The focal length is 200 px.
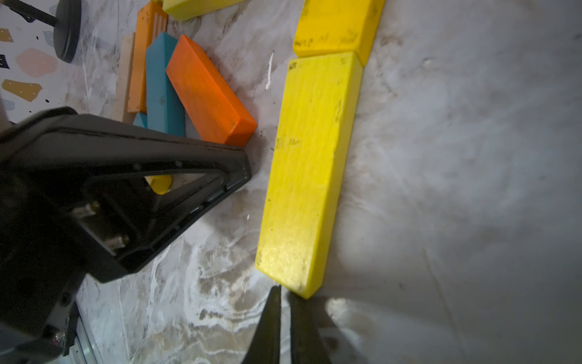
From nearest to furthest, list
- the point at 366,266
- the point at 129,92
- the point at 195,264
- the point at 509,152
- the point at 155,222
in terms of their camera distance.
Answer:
the point at 509,152, the point at 366,266, the point at 155,222, the point at 195,264, the point at 129,92

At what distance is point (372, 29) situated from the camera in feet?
0.252

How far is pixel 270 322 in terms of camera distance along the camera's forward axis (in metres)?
0.071

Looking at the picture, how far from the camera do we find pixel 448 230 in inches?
2.62

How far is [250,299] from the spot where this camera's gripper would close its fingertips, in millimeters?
29

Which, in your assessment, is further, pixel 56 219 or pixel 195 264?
pixel 195 264

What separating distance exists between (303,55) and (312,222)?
0.215ft

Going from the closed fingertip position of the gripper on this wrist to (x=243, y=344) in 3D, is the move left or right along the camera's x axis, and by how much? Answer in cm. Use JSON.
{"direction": "left", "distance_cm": 2.5}

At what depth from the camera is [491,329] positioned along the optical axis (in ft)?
0.197

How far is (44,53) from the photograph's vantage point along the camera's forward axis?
46.4cm

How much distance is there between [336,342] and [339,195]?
57mm

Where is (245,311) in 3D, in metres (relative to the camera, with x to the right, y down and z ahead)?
(-0.024, 0.068, 0.115)

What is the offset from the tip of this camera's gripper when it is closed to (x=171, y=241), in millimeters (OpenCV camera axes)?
(-62, -20, 13)

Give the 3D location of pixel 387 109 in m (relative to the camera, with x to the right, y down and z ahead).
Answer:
(0.039, -0.025, 0.078)

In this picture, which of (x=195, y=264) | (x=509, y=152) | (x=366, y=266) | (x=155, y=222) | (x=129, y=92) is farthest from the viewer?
(x=129, y=92)

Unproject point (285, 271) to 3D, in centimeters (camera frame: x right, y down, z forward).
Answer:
(-0.1, 3.5, 8.3)

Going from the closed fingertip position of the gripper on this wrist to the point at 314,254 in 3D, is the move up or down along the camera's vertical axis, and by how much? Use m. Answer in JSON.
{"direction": "up", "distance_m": 0.024}

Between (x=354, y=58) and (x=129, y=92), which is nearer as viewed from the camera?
(x=354, y=58)

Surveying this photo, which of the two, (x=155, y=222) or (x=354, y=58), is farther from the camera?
(x=155, y=222)

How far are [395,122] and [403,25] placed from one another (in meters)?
0.034

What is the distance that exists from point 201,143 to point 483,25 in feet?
0.375

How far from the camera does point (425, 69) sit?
0.072m

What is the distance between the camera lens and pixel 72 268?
9.2cm

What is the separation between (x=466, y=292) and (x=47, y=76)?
2.571ft

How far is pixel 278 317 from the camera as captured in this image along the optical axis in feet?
0.242

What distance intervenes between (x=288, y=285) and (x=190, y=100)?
11.5cm

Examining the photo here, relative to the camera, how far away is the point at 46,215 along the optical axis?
0.077 m
